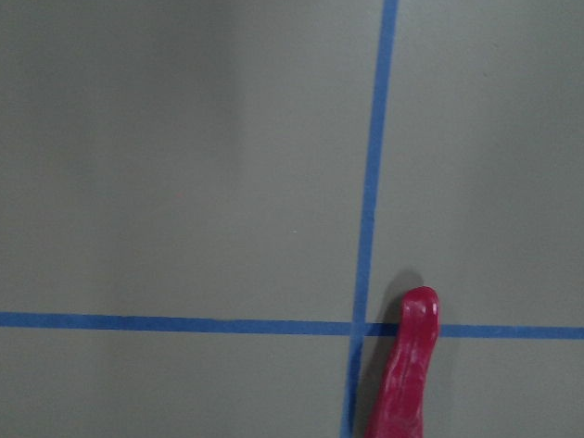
<question>Estimate how far from the lens point (511, 149) is.</question>
<answer>12.0 in</answer>
<question>What is the depth value of point (244, 75)?</question>
<answer>10.9 in</answer>
<question>Compute the norm of the vector from point (578, 23) to point (139, 429).</question>
<answer>16.4 in</answer>
<question>Quick one: depth of point (410, 12)?</question>
<answer>11.2 in</answer>
